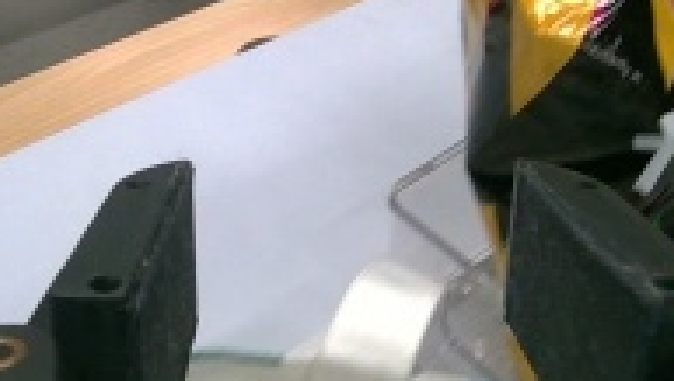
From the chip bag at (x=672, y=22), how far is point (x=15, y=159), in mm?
316 millimeters
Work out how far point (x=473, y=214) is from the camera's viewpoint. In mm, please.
366 millimeters
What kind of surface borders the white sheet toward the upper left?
A light wood-coloured surface runs along the edge of the white sheet.
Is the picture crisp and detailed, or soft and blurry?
It is soft and blurry, with little fine detail.
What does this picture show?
Two black gripper fingers reach over a white surface with a shiny black and yellow package, a bent metal wire and a whitish rounded object, with a wood-coloured strip behind.
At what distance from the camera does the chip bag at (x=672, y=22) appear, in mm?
209 millimeters
